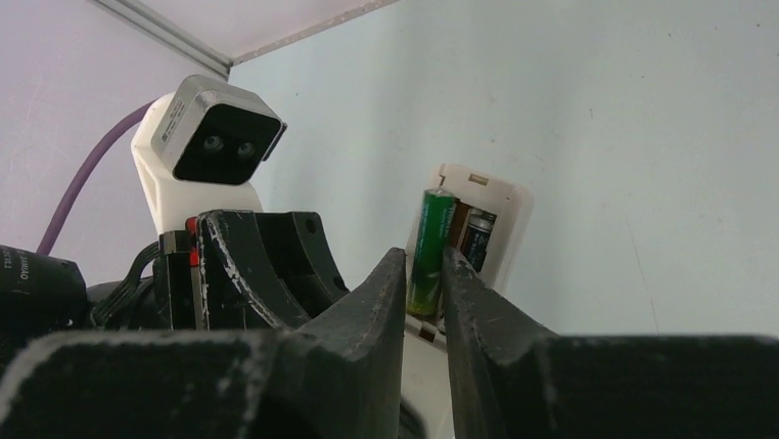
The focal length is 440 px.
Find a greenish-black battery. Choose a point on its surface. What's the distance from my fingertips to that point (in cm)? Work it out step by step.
Where the fingertips would meet: at (424, 259), depth ≈ 14.9 cm
Greenish-black battery: at (439, 201), depth ≈ 14.2 cm
Ahead = object depth - fingertip depth = 14.2 - 14.9 = -0.7 cm
Right of the fingertips ≈ 0.5 cm
Down from the fingertips ≈ -1.9 cm
Straight-line distance = sqrt(ahead^2 + right^2 + down^2) = sqrt((-0.7)^2 + 0.5^2 + (-1.9)^2) = 2.1 cm
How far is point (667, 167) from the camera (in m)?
0.385
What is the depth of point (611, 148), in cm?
41.5
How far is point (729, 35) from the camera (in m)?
0.390
